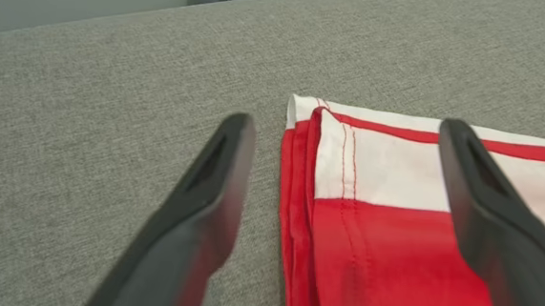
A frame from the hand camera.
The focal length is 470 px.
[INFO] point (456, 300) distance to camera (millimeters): 154
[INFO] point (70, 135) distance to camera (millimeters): 185
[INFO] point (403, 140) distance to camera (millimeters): 192
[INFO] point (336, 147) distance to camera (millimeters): 182
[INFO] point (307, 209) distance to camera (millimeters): 168
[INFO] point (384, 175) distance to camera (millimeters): 178
